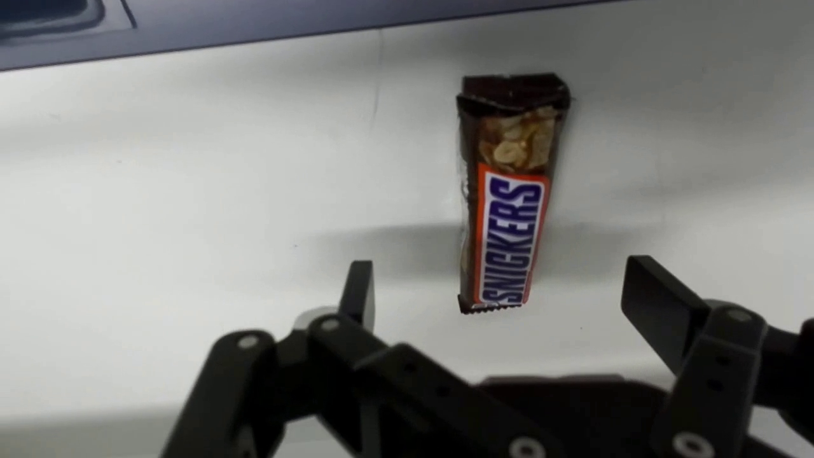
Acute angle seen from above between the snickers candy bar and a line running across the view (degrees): 86°
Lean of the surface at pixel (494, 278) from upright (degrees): 89°
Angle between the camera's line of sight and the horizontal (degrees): 44°
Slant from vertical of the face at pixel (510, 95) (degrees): 15°
